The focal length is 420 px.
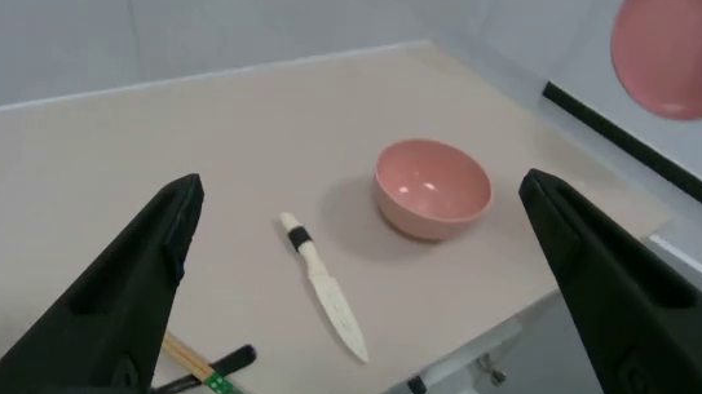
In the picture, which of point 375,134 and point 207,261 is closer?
point 207,261

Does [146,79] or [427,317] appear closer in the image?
[427,317]

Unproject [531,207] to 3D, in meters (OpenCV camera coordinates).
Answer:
(0.053, 0.003, 0.127)

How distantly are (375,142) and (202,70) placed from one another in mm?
330

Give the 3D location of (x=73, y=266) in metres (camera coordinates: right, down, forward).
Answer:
(-0.295, 0.074, 0.435)

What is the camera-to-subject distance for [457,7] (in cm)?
97.9

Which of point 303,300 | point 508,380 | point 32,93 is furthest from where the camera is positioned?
point 508,380

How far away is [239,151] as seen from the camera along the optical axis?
0.611 metres

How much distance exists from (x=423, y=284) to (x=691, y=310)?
1.386 ft

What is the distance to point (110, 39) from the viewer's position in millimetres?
621

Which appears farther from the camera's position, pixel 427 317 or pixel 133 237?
pixel 427 317

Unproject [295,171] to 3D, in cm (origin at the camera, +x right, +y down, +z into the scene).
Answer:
(-8.0, -3.6, 60.0)

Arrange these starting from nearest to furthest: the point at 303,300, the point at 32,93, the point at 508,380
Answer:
the point at 303,300 → the point at 32,93 → the point at 508,380

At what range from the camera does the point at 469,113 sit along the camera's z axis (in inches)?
31.47

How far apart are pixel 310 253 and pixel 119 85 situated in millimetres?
447

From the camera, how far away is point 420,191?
0.586 m

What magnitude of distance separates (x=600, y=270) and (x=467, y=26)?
3.472ft

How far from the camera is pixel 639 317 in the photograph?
8.3cm

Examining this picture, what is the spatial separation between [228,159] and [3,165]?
0.911 ft

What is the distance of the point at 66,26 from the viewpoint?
1.904 feet

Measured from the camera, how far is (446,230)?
0.498 metres

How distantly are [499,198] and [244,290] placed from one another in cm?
39.1

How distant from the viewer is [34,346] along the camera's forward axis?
6.9cm
